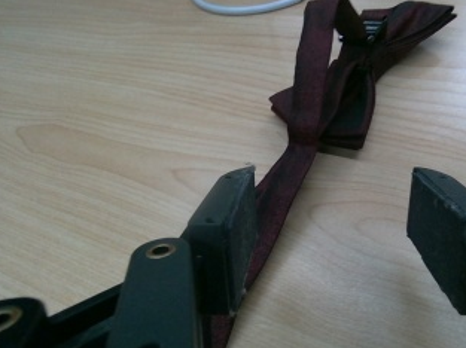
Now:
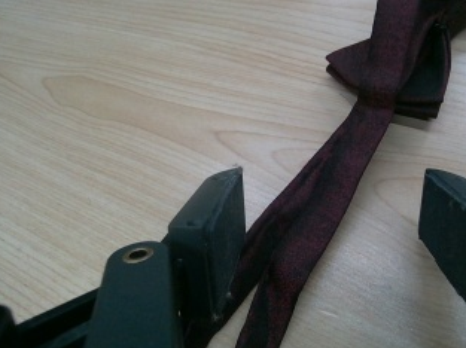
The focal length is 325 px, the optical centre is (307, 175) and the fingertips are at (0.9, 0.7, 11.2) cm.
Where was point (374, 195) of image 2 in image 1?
[308, 219]
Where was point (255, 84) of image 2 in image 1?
[209, 124]
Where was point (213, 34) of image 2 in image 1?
[174, 80]
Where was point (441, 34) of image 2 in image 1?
[366, 75]
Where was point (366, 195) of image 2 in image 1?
[301, 220]
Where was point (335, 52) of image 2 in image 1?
[277, 94]
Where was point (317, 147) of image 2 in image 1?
[260, 180]
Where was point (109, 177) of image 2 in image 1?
[76, 217]
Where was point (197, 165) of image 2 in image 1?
[156, 202]
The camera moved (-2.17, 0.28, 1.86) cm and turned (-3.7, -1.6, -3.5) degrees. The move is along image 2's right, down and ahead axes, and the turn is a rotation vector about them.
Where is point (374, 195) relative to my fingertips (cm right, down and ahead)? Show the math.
In image 1: (308, 219)
Lens distortion: small
Without the rotation = (308, 219) rotated by (3.7, 1.6, 3.5) degrees = (315, 198)
Shift in x = 315 − 374 = -59 px
Pixels from centre = 315 − 307 = 8 px
Depth = (focal length × move right − pixels from centre × move ahead) / shift = (325 × (-2.17) − 8 × 1.86) / (-59) = (-705.25 − 14.88) / (-59) = -720.13 / (-59) = 12.2 cm
Right of the camera = (x − centre x) × depth / focal length = (374 − 307) × 12.2 / 325 = 2.5 cm
Down from the camera = (y − centre y) × depth / focal length = (195 − 175) × 12.2 / 325 = 0.8 cm
From the fingertips = (right, down, depth) − fingertips = (2.5, 0.8, 12.2) − (0.9, 0.7, 11.2) = (1.6, 0.1, 1.0) cm
Between the fingers? maybe
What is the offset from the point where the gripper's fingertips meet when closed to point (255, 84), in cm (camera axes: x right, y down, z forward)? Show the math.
In image 1: (209, 124)
Lens distortion: small
Without the rotation = (209, 124) rotated by (3.7, 1.6, 3.5) degrees = (222, 97)
Shift in x = 222 − 255 = -33 px
Pixels from centre = 222 − 307 = -85 px
Depth = (focal length × move right − pixels from centre × move ahead) / shift = (325 × (-2.17) − (-85) × 1.86) / (-33) = (-705.25 − (-158.1)) / (-33) = -547.15 / (-33) = 16.6 cm
Right of the camera = (x − centre x) × depth / focal length = (255 − 307) × 16.6 / 325 = -2.7 cm
Down from the camera = (y − centre y) × depth / focal length = (84 − 175) × 16.6 / 325 = -4.6 cm
From the fingertips = (right, down, depth) − fingertips = (-2.7, -4.6, 16.6) − (0.9, 0.7, 11.2) = (-3.6, -5.3, 5.4) cm
Between the fingers? no
